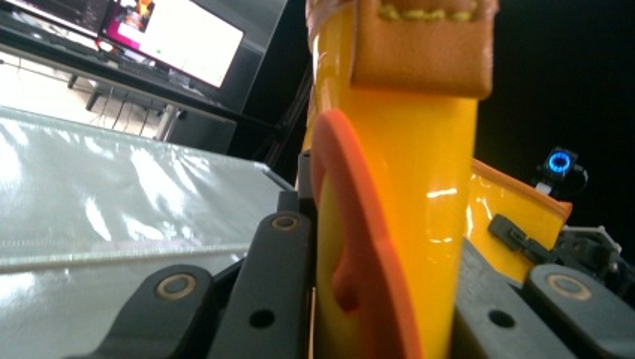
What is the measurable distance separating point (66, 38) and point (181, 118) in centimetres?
79.2

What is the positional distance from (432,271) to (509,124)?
49.23 inches

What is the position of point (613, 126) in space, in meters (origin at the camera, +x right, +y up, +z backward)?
(0.883, 0.159, -0.963)

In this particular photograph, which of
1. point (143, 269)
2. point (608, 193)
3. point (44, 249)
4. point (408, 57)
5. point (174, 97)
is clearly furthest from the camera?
point (174, 97)

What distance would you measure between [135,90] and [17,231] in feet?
3.285

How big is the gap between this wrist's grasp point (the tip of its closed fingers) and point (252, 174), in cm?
49.5

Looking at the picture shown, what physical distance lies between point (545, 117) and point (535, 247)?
0.923 metres

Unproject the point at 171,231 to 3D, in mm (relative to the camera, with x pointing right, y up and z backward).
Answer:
(-135, -48, -299)

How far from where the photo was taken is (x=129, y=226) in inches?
10.80

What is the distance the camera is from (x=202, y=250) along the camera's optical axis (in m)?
0.295

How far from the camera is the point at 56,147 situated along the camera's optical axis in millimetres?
335

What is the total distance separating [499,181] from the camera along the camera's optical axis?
368 millimetres

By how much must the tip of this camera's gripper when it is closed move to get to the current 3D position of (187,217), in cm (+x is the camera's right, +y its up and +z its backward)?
(-14.0, -4.4, -23.1)

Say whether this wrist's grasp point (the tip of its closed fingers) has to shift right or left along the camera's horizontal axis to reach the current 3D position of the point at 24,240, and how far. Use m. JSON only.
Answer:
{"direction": "left", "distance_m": 0.191}

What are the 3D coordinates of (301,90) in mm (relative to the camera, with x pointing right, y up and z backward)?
(-78, 445, -1621)

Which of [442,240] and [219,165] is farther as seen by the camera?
[219,165]

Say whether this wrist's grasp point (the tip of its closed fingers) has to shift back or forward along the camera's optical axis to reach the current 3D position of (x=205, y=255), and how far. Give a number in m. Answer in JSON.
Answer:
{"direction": "forward", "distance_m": 0.187}

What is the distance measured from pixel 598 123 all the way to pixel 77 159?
1295mm

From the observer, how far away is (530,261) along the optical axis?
1.138ft

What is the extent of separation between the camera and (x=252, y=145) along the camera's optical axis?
1.763m

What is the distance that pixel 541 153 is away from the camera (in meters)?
1.062

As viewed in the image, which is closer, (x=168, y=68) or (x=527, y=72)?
(x=527, y=72)

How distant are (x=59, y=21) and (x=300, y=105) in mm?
1062

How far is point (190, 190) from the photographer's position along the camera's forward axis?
0.403 metres

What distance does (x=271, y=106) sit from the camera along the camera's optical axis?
1.697 m

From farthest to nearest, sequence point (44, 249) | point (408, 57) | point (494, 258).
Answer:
1. point (494, 258)
2. point (44, 249)
3. point (408, 57)

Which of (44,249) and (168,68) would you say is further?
(168,68)
